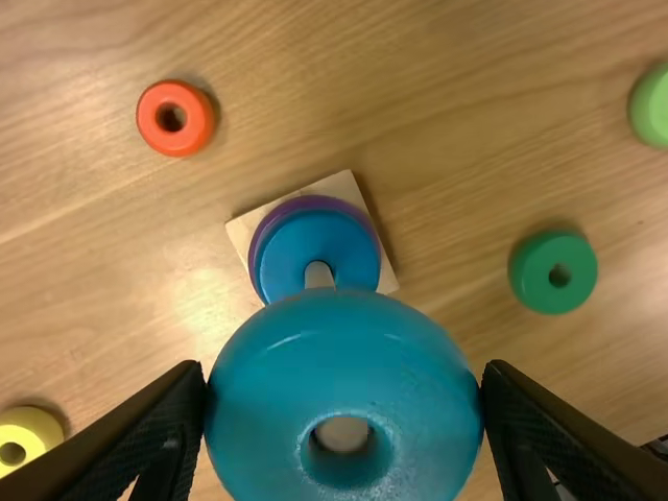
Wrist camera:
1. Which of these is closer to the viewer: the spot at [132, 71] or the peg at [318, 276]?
the peg at [318, 276]
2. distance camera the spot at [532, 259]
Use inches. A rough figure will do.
~11 in
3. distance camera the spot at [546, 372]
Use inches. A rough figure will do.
~12 in
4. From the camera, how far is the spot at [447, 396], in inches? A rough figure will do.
~3 in
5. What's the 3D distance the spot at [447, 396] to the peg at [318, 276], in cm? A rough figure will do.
~11 cm
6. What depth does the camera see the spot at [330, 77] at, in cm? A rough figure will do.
~25 cm
